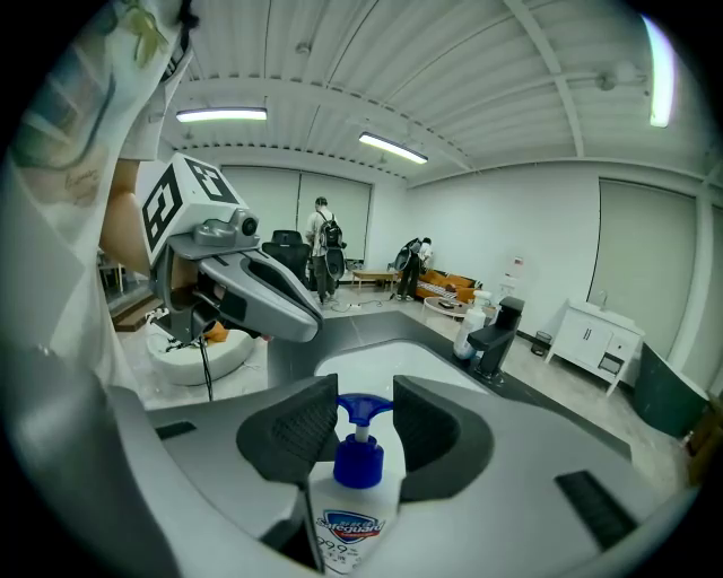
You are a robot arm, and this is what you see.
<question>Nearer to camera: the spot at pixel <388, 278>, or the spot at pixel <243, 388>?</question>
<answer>The spot at pixel <243, 388>.</answer>
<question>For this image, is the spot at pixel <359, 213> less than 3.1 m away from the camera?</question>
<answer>No.</answer>
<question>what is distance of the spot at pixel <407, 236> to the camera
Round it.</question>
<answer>~4.4 m.</answer>
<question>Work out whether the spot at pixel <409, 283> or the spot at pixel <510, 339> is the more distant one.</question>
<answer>The spot at pixel <409, 283>.</answer>
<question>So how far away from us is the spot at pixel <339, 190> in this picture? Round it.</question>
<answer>~3.7 m.</answer>
